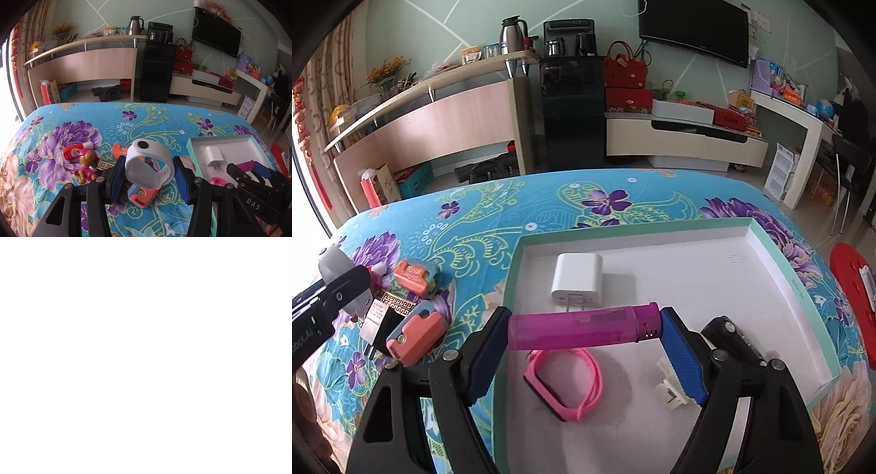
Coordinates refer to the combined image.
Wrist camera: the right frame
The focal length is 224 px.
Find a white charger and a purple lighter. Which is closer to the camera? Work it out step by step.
White charger: pixel (579, 281), depth ~ 18.2 cm
Purple lighter: pixel (584, 326), depth ~ 10.6 cm
Compare the depths: 10.6 < 18.2
Closer: purple lighter
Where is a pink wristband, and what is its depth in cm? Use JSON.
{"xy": [566, 379], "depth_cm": 14.8}
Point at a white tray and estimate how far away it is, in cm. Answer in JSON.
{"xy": [767, 255], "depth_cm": 20.6}
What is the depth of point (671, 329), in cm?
9.4
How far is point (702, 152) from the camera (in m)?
1.210
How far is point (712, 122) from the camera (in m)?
1.118
